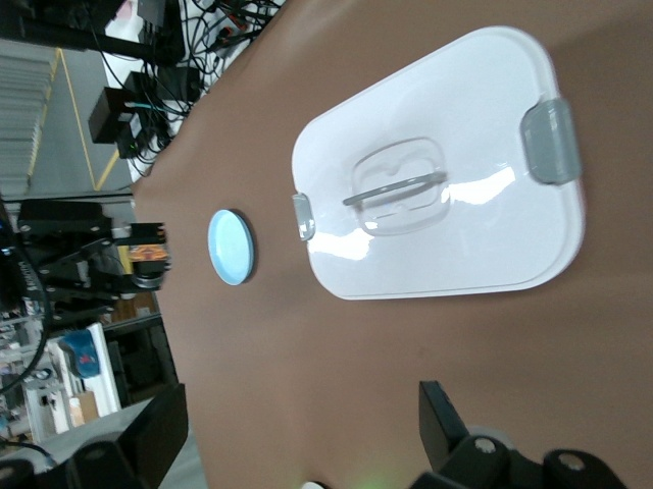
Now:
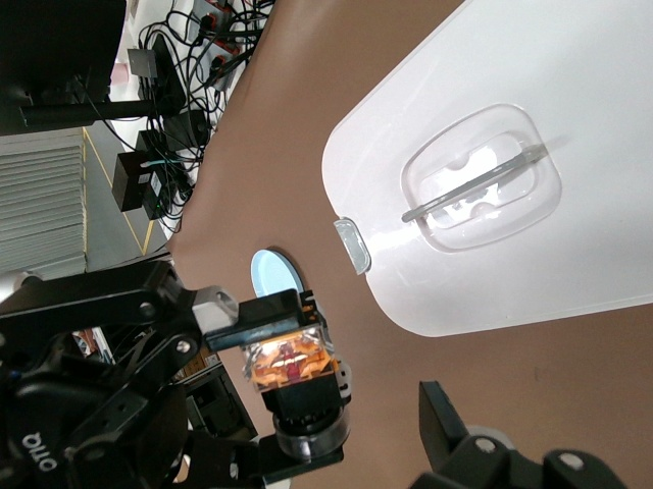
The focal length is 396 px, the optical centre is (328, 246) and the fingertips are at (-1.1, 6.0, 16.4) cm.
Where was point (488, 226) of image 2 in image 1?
[401, 222]
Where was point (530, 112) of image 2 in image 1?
[443, 148]
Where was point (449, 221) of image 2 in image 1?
[376, 212]
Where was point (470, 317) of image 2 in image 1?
[376, 287]
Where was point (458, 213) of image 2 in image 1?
[384, 207]
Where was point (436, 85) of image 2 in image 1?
[390, 110]
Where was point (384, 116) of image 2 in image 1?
[349, 123]
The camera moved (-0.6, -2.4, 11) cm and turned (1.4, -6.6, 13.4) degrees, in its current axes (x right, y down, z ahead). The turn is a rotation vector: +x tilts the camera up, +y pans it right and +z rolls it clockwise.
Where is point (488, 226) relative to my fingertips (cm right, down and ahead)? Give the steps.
Match in image 1: (401, 222)
Lens distortion: small
Corrected for the turn = (401, 222) rotated by (-1.4, 6.6, -13.4) degrees = (442, 209)
Parallax in x = 442 - 488 = -46 px
Pixels from centre = 442 - 328 = 114 px
Depth = (focal length * move right - pixels from centre * move ahead) / parallax = (396 * (-0.6) - 114 * 11) / (-46) = (-237.6 - 1254) / (-46) = -1491.6 / (-46) = 32.4 cm
Right of the camera = (x - centre x) * depth / focal length = (488 - 328) * 32.4 / 396 = 13.1 cm
Down from the camera = (y - centre y) * depth / focal length = (226 - 246) * 32.4 / 396 = -1.6 cm
Offset = (right, down, depth) - fingertips = (13.1, -1.6, 32.4) - (-1.1, 6.0, 16.4) = (14.2, -7.6, 16.0) cm
Is that point where the fingertips would close? no
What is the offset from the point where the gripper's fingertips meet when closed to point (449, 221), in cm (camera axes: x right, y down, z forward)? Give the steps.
Match in image 1: (376, 212)
Lens distortion: small
Corrected for the turn = (376, 212) rotated by (-1.4, 6.6, -13.4) degrees = (414, 205)
Parallax in x = 414 - 449 = -35 px
Pixels from centre = 414 - 328 = 86 px
Depth = (focal length * move right - pixels from centre * move ahead) / parallax = (396 * (-0.6) - 86 * 11) / (-35) = (-237.6 - 946) / (-35) = -1183.6 / (-35) = 33.8 cm
Right of the camera = (x - centre x) * depth / focal length = (449 - 328) * 33.8 / 396 = 10.3 cm
Down from the camera = (y - centre y) * depth / focal length = (221 - 246) * 33.8 / 396 = -2.1 cm
Offset = (right, down, depth) - fingertips = (10.3, -2.1, 33.8) - (-1.1, 6.0, 16.4) = (11.4, -8.1, 17.4) cm
Is that point where the fingertips would close? no
